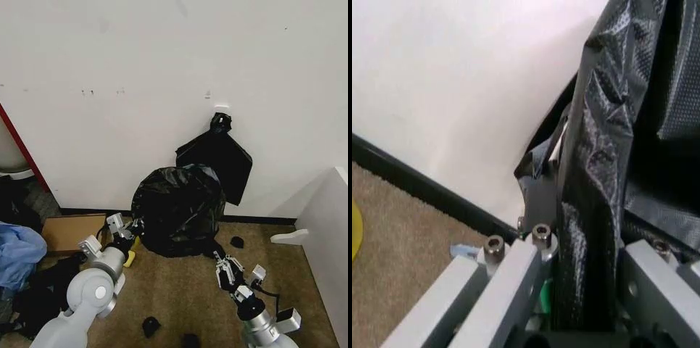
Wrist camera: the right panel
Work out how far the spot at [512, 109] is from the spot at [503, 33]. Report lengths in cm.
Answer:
9.3 cm
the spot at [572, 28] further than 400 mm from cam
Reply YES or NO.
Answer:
NO
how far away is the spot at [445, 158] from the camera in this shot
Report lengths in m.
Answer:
0.446 m
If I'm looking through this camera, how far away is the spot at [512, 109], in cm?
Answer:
39.0 cm
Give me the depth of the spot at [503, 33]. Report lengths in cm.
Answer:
32.4 cm
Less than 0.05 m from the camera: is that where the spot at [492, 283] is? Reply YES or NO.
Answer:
NO
